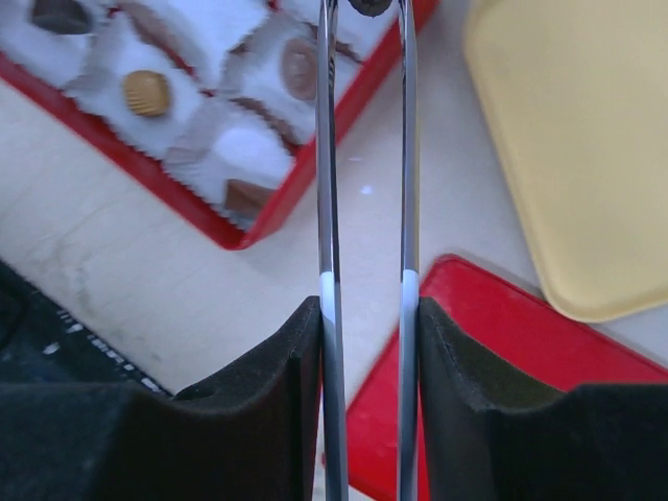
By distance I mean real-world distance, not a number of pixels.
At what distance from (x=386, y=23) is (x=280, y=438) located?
0.838 ft

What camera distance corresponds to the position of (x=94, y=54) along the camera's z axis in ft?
1.021

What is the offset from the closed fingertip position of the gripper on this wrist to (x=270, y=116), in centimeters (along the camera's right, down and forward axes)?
(-5.1, -10.1, 14.0)

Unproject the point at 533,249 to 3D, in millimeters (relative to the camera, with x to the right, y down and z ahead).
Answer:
(132, 0, 287)

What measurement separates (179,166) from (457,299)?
208 mm

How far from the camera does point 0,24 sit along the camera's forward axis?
1.053 feet

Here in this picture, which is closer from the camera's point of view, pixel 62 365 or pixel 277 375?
pixel 277 375

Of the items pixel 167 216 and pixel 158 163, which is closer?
pixel 158 163

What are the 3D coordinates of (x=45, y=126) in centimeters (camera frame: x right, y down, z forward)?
(-20.8, -8.9, 34.8)

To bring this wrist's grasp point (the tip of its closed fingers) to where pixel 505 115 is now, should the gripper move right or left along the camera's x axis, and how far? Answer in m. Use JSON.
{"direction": "right", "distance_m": 0.095}

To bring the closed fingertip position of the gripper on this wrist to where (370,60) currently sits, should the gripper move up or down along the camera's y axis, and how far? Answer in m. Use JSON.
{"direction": "up", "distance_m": 0.114}

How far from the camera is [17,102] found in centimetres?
34.8

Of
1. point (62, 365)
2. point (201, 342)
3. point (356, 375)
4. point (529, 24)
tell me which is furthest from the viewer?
point (62, 365)

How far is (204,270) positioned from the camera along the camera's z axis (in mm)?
347

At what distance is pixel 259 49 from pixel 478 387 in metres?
0.271

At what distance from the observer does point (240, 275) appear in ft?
1.120

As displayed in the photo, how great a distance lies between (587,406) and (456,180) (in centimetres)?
27.1

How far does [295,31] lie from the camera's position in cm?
28.0

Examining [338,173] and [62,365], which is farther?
[62,365]

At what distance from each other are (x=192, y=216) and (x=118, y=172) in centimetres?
10.1

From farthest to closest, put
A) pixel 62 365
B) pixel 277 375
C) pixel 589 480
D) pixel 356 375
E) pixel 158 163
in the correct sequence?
1. pixel 62 365
2. pixel 356 375
3. pixel 158 163
4. pixel 277 375
5. pixel 589 480

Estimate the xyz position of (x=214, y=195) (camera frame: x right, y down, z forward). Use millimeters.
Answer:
(-79, -37, 313)

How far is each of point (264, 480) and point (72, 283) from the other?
361 mm

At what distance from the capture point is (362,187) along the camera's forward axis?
308 millimetres

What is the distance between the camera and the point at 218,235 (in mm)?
280

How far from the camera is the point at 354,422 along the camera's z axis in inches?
13.60

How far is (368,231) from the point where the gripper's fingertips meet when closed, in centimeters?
16.8
